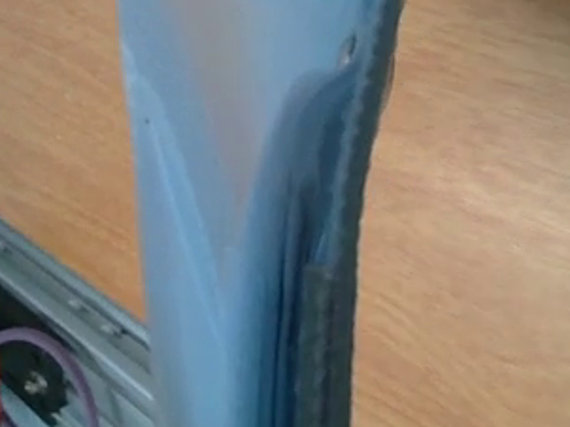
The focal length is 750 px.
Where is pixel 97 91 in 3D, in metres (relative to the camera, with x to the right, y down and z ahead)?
(-0.077, -0.049, 0.303)

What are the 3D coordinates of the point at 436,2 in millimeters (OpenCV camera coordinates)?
(37, -52, 185)

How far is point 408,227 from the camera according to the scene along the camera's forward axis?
0.703ft

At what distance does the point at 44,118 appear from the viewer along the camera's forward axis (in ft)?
1.117

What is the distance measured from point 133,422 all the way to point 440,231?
23.7 cm

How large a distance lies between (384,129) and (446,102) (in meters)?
0.022

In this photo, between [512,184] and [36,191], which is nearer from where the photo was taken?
[512,184]

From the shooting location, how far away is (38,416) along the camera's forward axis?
45.0 cm

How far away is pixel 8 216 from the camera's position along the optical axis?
405 millimetres

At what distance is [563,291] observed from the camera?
0.611 ft

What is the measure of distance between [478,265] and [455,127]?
0.125 feet

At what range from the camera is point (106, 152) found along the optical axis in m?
0.313

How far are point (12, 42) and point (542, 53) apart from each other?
25.1 centimetres

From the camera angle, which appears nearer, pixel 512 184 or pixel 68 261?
pixel 512 184

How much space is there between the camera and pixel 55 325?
0.402 m

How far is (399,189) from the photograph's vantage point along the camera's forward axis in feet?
0.697

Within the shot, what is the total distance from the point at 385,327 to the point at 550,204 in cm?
7.3

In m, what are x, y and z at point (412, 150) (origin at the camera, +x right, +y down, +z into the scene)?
(0.035, -0.017, 0.205)

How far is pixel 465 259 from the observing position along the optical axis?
205 millimetres

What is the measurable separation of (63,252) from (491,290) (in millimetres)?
239
